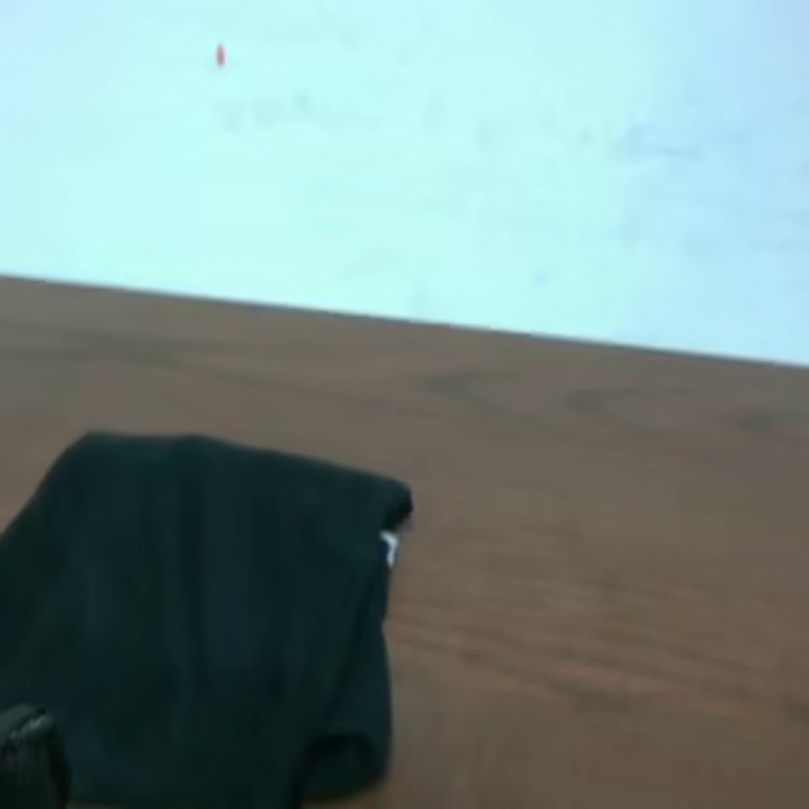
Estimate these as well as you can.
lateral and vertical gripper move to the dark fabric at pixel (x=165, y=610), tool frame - left 10 centimetres; down 11 centimetres
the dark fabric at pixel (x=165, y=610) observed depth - 30 centimetres
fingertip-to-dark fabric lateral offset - left 10 centimetres
